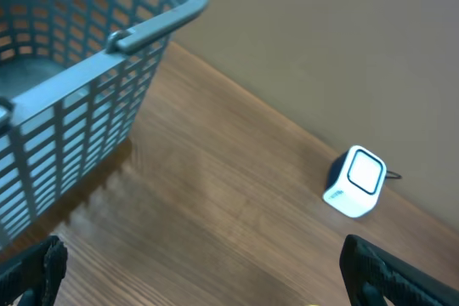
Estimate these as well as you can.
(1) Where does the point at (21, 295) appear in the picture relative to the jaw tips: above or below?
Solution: Below
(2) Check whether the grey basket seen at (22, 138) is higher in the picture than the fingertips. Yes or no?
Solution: Yes
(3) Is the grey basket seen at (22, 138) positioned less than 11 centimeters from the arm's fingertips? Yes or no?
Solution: No
